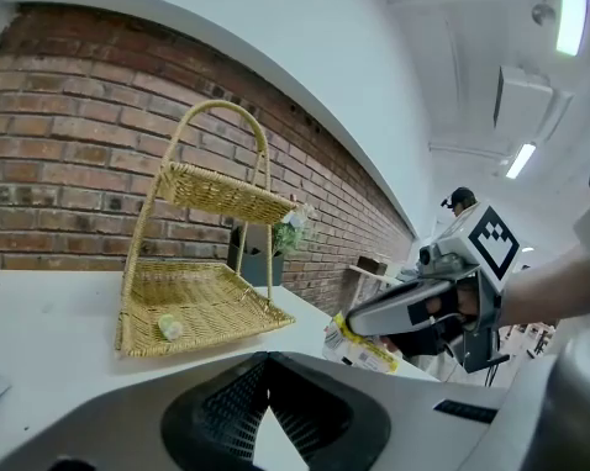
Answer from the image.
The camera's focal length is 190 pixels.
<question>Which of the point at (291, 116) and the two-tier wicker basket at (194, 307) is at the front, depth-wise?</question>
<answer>the two-tier wicker basket at (194, 307)</answer>
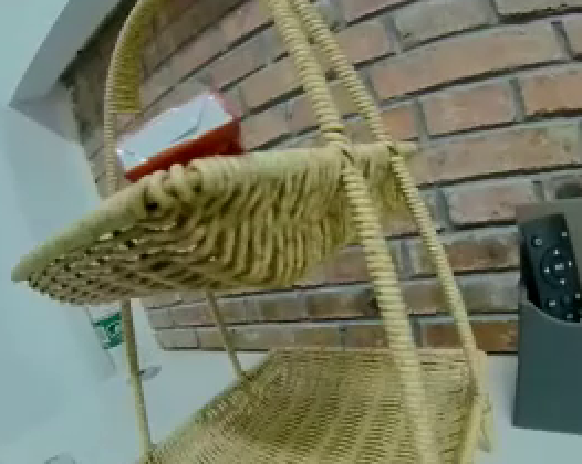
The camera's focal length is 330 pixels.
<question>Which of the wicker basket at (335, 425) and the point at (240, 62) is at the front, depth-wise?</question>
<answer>the wicker basket at (335, 425)</answer>
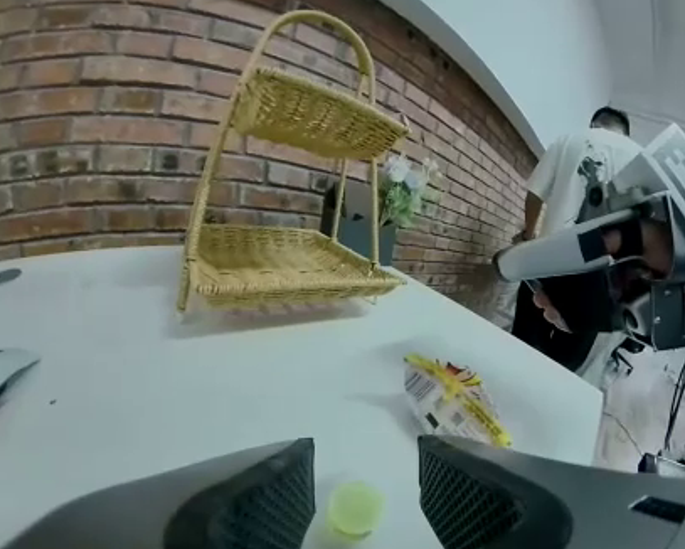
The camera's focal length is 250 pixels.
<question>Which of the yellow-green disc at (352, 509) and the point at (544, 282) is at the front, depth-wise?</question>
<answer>the yellow-green disc at (352, 509)</answer>
